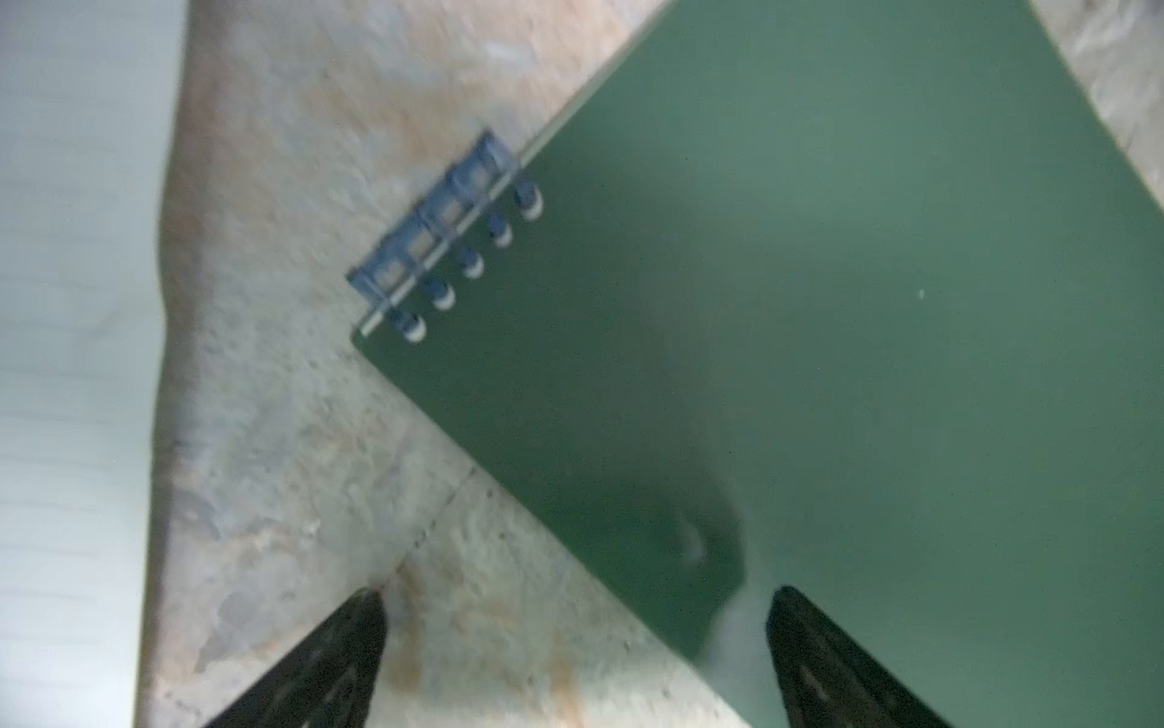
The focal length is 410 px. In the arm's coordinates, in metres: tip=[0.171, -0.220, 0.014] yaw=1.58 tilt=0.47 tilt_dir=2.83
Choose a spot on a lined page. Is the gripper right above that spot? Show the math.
Lined page: at (91, 56)
Going straight down, the gripper lands at: (569, 582)
Error right in the picture ≈ -0.101 m
Error up in the picture ≈ 0.113 m
Picture right, in the arm's axes = (cos(yaw), sin(yaw)) = (cos(1.58), sin(1.58)) = (-0.009, 1.000)
Picture up, in the arm's axes = (-sin(yaw), cos(yaw)) = (-1.000, -0.009)
Move = error right × picture right + error up × picture up = -0.101 × (-0.009, 1.000) + 0.113 × (-1.000, -0.009) = (-0.112, -0.102) m
Target = tip + move = (0.171, -0.220) + (-0.112, -0.102) = (0.059, -0.322) m
Distance to move = √((-0.112)² + (-0.102)²) = 0.151 m
Lined up (within 0.02 m)? 0.151 ≥ 0.02, so no
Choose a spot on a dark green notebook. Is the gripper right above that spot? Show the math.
Dark green notebook: at (802, 360)
Going straight down, the gripper lands at: (569, 582)
Error right in the picture ≈ 0.064 m
Error up in the picture ≈ 0.052 m
Picture right, in the arm's axes = (cos(yaw), sin(yaw)) = (cos(1.58), sin(1.58)) = (-0.009, 1.000)
Picture up, in the arm's axes = (-sin(yaw), cos(yaw)) = (-1.000, -0.009)
Move = error right × picture right + error up × picture up = 0.064 × (-0.009, 1.000) + 0.052 × (-1.000, -0.009) = (-0.053, 0.064) m
Target = tip + move = (0.171, -0.220) + (-0.053, 0.064) = (0.118, -0.156) m
Distance to move = √((-0.053)² + 0.064²) = 0.083 m
Lined up (within 0.02 m)? 0.083 ≥ 0.02, so no
